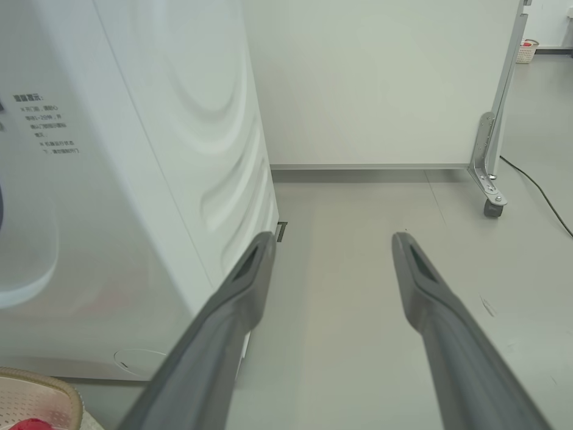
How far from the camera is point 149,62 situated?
0.939 ft

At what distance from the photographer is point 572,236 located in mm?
638

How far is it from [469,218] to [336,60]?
53.4cm

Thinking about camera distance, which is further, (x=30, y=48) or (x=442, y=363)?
(x=30, y=48)

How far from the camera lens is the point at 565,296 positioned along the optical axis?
0.517 m

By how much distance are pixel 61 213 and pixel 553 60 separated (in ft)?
10.773

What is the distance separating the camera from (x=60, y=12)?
199 mm

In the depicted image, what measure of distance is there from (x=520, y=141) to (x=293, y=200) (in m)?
0.959

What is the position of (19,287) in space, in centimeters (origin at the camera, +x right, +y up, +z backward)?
(-31.3, -8.6, -37.1)

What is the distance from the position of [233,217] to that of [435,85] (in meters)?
0.627

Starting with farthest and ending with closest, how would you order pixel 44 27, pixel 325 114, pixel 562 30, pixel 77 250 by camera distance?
pixel 562 30 → pixel 325 114 → pixel 77 250 → pixel 44 27

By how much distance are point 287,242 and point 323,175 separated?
357mm

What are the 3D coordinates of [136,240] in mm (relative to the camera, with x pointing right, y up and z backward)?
(-134, -23, -283)

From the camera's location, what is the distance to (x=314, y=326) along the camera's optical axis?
1.832 ft

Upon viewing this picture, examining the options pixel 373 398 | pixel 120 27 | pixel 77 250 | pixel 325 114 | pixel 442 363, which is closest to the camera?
pixel 442 363

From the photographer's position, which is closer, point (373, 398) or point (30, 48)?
point (30, 48)

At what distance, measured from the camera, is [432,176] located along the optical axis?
944mm

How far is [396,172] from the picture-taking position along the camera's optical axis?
99.2 centimetres

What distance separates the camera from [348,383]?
460 millimetres

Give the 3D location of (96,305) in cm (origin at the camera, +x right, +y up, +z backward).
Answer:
(-21.6, -10.4, -35.4)

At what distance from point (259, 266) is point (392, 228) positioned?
721mm

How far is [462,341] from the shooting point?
6.1 centimetres

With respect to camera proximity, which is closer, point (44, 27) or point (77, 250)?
point (44, 27)
